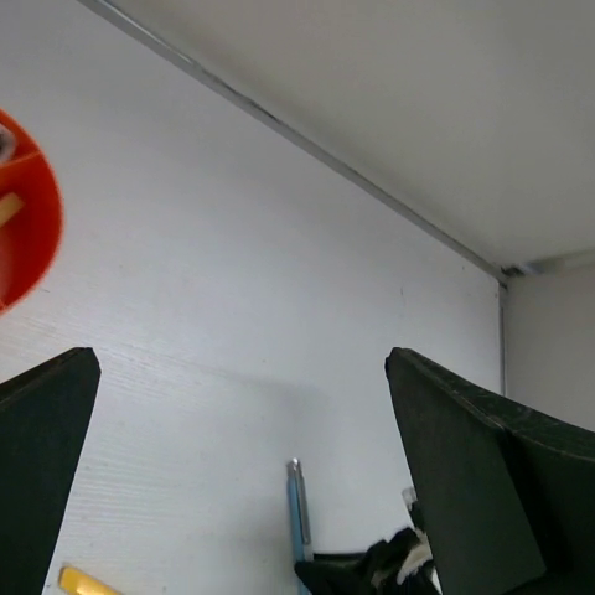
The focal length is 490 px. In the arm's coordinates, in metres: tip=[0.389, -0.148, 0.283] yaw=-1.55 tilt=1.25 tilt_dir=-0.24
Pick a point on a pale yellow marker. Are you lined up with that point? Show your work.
Pale yellow marker: at (74, 577)
Going straight down, the gripper lands at: (29, 406)
Offset right in the picture ≈ 0.044 m
Offset up in the picture ≈ -0.120 m
Picture right, in the arm's axes = (cos(yaw), sin(yaw)) = (cos(-1.55), sin(-1.55)) = (0.021, -1.000)
Picture up, in the arm's axes = (-sin(yaw), cos(yaw)) = (1.000, 0.021)
Move = offset right × picture right + offset up × picture up = 0.044 × (0.021, -1.000) + (-0.120) × (1.000, 0.021) = (-0.119, -0.047) m
Goal = tip + move = (0.389, -0.148) + (-0.119, -0.047) = (0.270, -0.195) m
Length of the move = √((-0.119)² + (-0.047)²) = 0.128 m
Lined up (within 0.02 m)? 0.128 ≥ 0.02, so no
